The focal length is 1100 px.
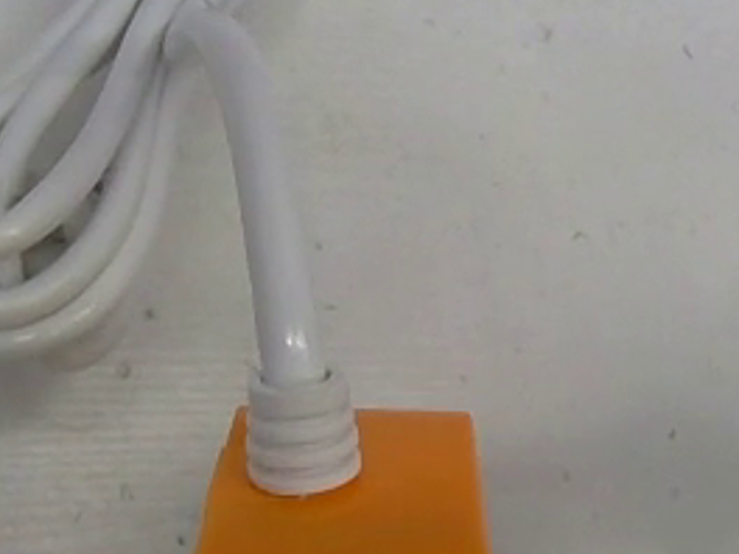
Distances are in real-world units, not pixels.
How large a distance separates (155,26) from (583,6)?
18.9 centimetres

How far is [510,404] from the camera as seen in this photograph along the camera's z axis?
32.1 cm

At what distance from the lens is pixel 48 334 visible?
212 millimetres

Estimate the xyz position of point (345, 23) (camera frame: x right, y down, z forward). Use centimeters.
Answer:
(-0.7, -7.3, 33.3)

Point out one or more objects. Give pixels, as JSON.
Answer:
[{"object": "white cable", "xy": [110, 107]}]

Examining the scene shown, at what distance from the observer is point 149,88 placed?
225 millimetres

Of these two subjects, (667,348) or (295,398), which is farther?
(667,348)

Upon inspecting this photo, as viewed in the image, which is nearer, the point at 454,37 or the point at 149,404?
the point at 149,404

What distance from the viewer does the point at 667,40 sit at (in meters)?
0.386

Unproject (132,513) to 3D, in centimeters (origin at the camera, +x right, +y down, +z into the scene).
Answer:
(-5.8, 5.8, 26.7)

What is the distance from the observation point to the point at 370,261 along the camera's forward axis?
1.031 feet

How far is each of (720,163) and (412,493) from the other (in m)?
0.295

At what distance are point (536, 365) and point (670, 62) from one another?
0.127 m

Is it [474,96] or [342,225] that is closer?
[342,225]

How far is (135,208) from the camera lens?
0.218 m

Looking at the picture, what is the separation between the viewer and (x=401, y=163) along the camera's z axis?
328 millimetres

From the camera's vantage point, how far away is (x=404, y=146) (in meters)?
0.329

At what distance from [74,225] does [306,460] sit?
11.5cm
